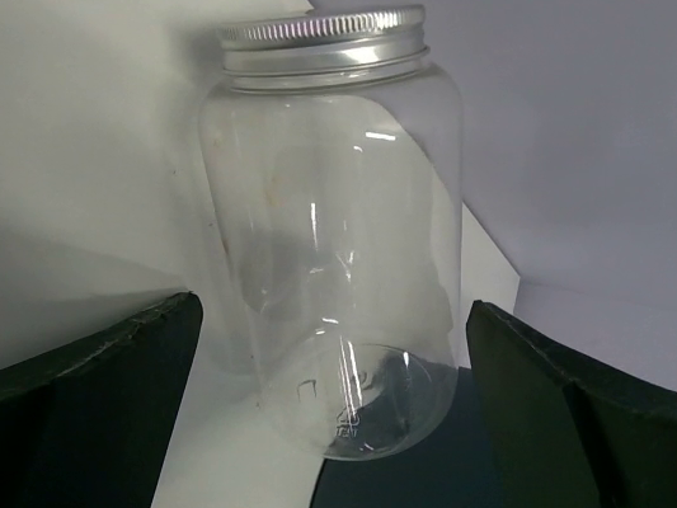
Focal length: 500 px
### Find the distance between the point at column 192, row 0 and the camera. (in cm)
13.1cm

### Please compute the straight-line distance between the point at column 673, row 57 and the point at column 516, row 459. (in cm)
14.7cm

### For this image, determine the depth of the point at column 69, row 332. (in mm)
117mm

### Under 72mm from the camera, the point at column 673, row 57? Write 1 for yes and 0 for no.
0

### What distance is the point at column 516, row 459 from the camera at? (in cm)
10.4cm

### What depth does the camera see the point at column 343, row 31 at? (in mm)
107mm

